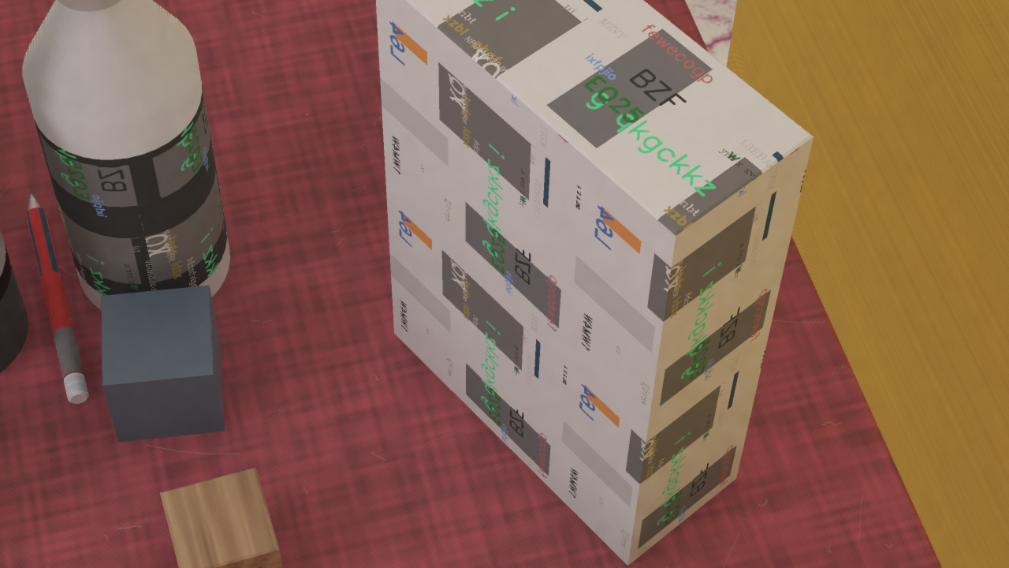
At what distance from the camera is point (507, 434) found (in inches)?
31.27

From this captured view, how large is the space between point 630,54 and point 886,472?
0.830 ft

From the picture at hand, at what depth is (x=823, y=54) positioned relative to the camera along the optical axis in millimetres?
1389

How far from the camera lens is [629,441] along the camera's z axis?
27.67 inches

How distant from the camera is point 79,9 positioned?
0.70m

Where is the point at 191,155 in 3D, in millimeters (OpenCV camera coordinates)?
(-126, -51, 769)

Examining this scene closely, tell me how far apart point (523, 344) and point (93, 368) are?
8.08 inches

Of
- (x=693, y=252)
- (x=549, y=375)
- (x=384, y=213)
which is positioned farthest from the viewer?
(x=384, y=213)

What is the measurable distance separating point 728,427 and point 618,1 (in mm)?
186

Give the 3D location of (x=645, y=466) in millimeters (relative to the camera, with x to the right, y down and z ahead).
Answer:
(52, 68, 709)

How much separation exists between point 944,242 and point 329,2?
0.49 meters

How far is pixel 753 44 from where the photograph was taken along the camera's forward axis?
5.046ft

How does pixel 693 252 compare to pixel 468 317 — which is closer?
pixel 693 252

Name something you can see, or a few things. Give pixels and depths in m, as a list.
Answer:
- pen [56,304]: 0.830 m

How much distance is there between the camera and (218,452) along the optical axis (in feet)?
2.62

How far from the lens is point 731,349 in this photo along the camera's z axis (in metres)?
0.69

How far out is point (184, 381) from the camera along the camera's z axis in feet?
2.53

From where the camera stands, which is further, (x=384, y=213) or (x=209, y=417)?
(x=384, y=213)
